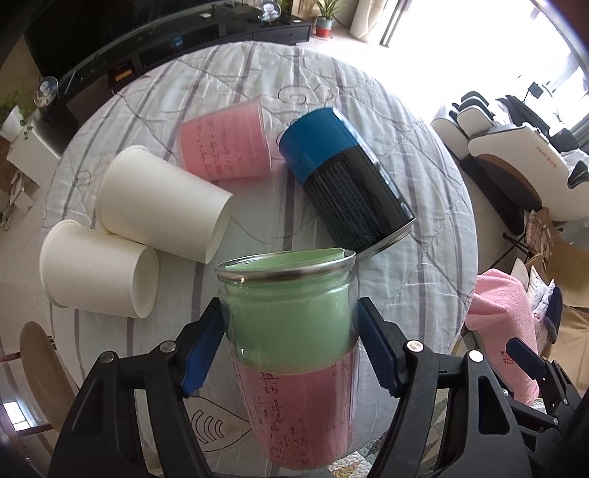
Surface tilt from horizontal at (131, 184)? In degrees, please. 20 deg
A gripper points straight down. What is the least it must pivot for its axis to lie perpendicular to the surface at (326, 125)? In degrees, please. 11 deg
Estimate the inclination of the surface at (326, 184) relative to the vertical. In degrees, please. 30 deg
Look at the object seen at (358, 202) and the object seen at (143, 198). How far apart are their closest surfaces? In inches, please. 2.0 inches
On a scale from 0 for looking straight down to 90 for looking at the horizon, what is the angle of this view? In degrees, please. 17 deg
